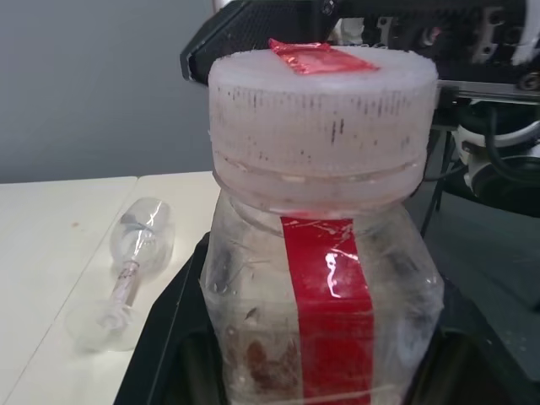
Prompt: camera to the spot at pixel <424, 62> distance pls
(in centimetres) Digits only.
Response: 6.3

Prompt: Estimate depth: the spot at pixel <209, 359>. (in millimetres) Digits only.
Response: 62

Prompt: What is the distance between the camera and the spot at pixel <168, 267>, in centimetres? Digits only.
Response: 41.4

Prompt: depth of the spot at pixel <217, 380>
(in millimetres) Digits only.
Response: 64

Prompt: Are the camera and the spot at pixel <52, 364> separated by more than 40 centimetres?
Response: no

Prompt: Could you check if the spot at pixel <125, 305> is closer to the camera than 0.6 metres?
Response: yes

